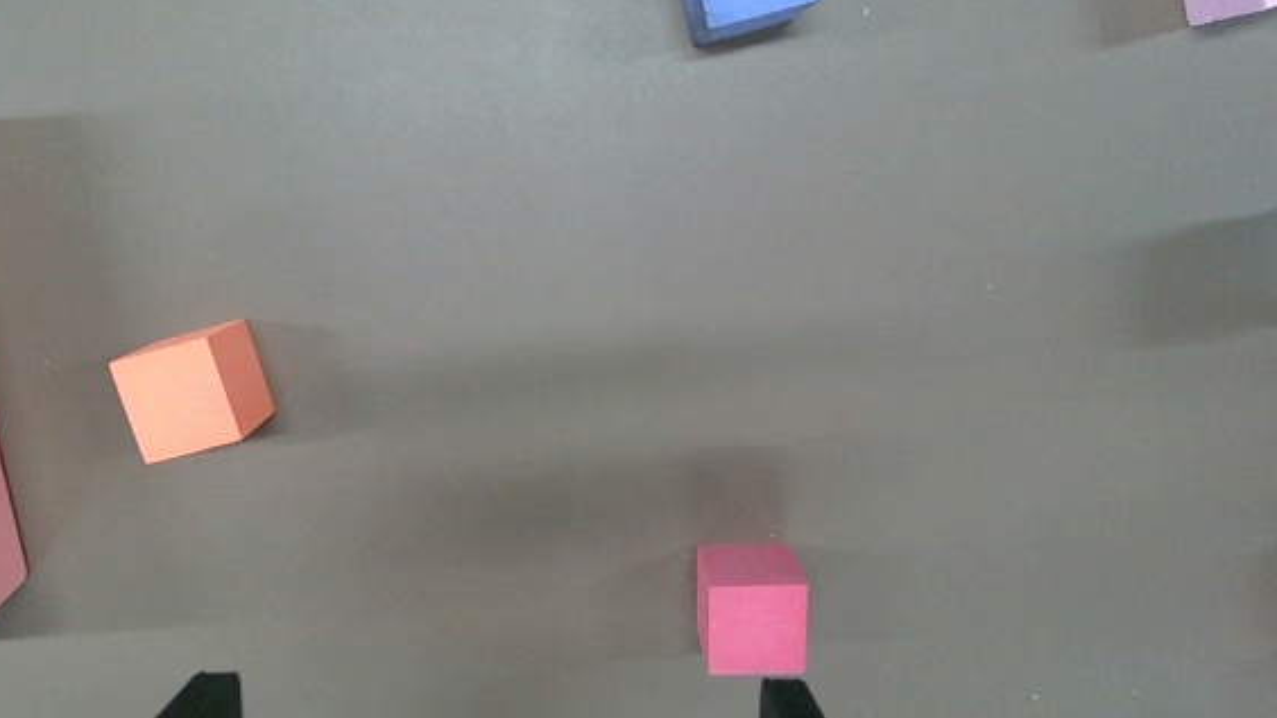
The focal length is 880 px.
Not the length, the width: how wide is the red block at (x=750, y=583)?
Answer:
Close to 0.064 m.
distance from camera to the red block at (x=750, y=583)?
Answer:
Around 0.523 m.
